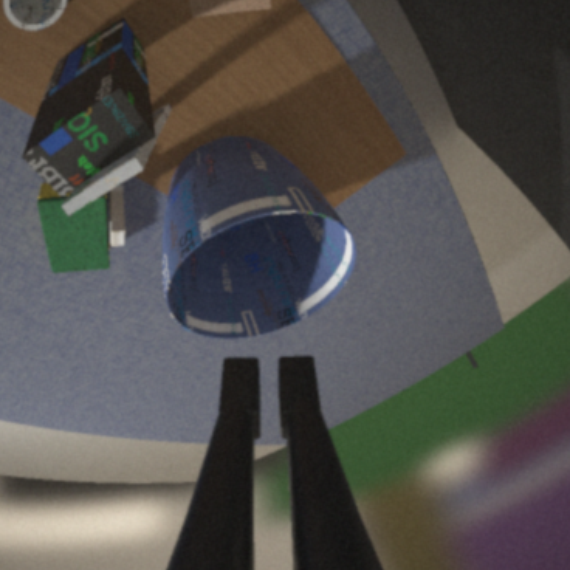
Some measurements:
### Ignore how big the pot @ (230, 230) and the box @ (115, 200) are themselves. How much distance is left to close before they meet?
0.031 metres.

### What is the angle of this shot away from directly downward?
57 deg.

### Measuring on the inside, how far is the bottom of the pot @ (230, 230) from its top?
0.120 metres.

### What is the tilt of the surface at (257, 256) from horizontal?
79 deg.

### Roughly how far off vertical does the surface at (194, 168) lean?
12 deg.

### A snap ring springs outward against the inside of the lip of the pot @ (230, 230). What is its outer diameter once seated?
0.152 metres.

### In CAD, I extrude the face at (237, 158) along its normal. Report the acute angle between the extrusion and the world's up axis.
80 deg.

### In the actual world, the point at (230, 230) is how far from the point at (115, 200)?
0.135 metres.

